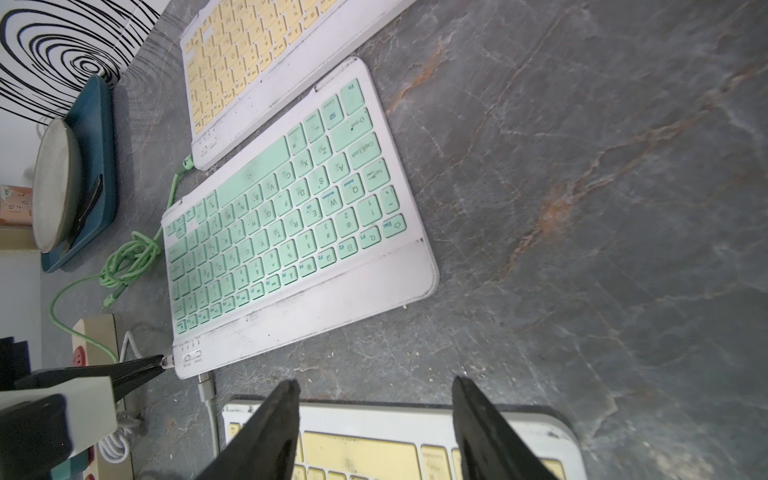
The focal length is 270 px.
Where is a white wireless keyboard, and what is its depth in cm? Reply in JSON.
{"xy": [297, 245], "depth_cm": 18.9}
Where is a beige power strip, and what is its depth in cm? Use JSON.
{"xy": [97, 327], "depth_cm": 33.8}
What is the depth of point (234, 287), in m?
0.222
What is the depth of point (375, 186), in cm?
16.0
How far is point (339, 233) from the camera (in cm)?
17.1
